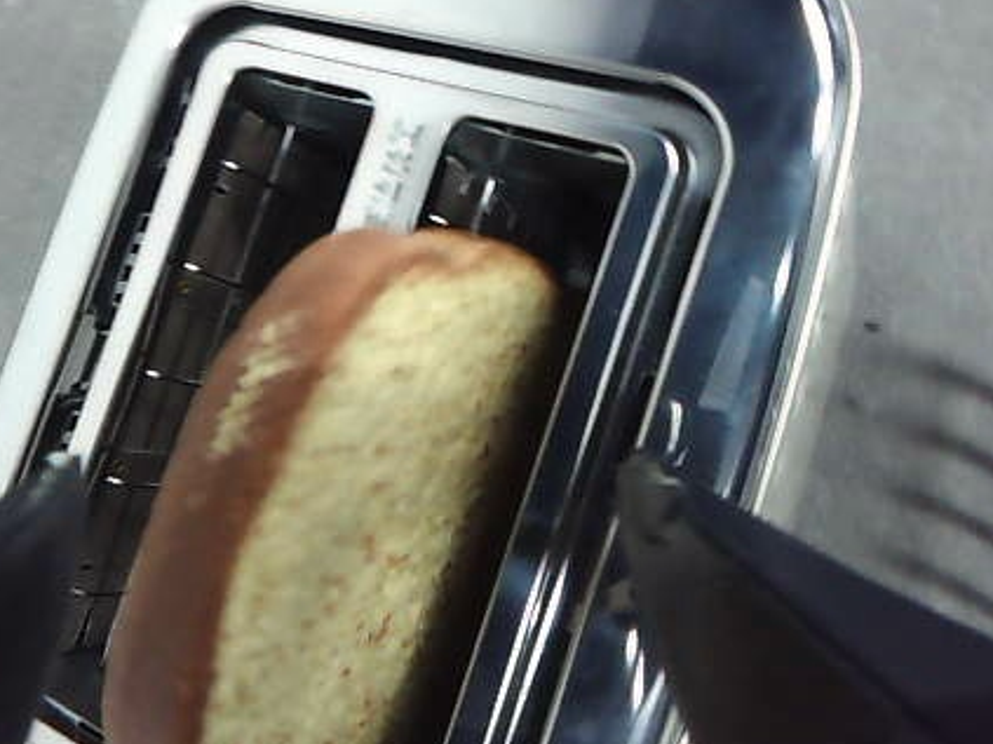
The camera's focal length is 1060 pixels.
For a student exercise: find the displacement, in the gripper frame, from the fingertips to the crust. (in centimeters) Positive means left and down and forward.
[+2.9, +4.1, +1.3]

